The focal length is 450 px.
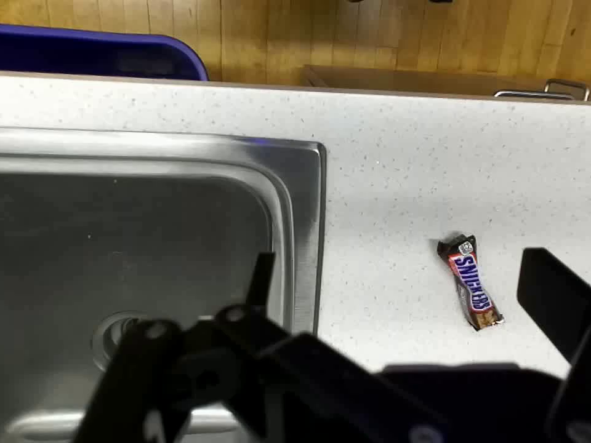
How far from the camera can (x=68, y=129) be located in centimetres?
37.9

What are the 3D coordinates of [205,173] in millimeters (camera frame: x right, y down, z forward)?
(-80, -43, 403)

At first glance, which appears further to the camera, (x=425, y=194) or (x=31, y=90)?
(x=425, y=194)

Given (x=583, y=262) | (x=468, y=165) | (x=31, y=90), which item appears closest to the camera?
(x=31, y=90)

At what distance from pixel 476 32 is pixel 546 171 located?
90.8 cm

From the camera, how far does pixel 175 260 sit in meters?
0.462

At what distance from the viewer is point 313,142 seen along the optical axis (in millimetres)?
397

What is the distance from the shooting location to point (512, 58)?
3.958ft

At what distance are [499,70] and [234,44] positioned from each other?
2.373ft

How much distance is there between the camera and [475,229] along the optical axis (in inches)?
17.48

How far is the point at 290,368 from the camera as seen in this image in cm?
8.8

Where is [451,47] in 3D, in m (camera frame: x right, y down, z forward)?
(0.419, -0.468, 1.183)

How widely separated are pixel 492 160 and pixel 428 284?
0.141 metres

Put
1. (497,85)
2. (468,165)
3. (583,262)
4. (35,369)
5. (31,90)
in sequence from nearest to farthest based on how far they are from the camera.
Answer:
1. (31,90)
2. (468,165)
3. (583,262)
4. (35,369)
5. (497,85)

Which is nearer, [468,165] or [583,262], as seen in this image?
[468,165]

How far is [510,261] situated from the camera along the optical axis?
0.462 meters

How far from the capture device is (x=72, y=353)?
0.555 metres

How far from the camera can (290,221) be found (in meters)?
0.424

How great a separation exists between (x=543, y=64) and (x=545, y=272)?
1.320 m

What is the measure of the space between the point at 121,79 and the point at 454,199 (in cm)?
31.6

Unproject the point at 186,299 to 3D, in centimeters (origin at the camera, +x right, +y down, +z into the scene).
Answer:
(-11.6, 8.4, 48.9)

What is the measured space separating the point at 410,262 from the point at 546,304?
31.6 cm

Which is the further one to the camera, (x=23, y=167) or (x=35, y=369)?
(x=35, y=369)
